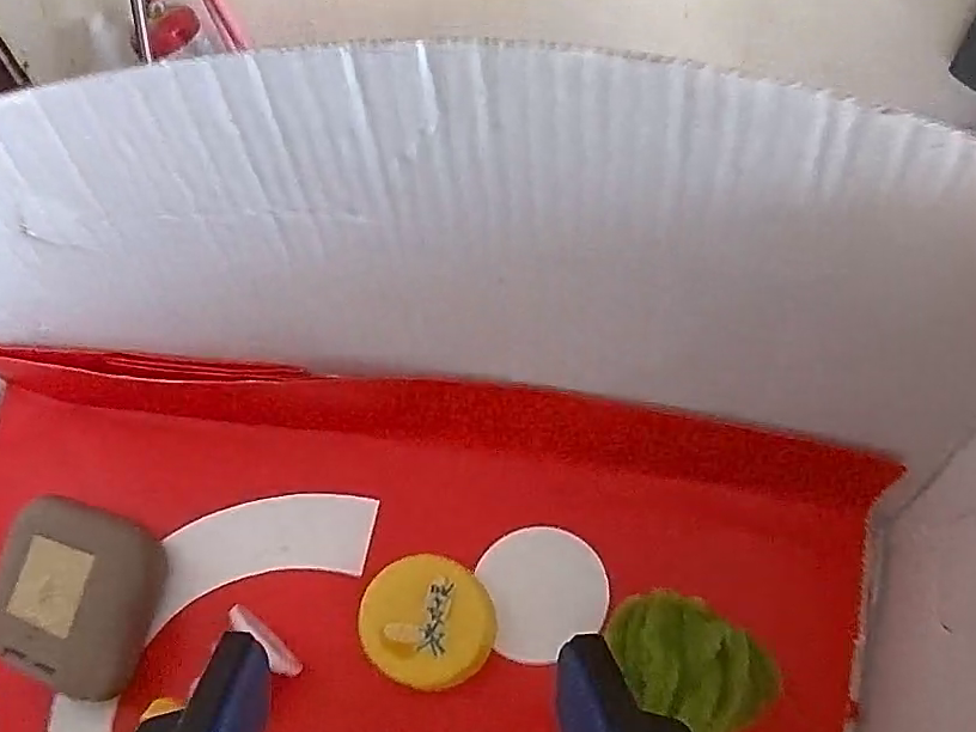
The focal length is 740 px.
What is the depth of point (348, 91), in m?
0.11
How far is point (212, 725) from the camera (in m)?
0.09
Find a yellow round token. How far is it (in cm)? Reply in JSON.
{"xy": [428, 628], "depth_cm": 17.1}
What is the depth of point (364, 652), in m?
0.18
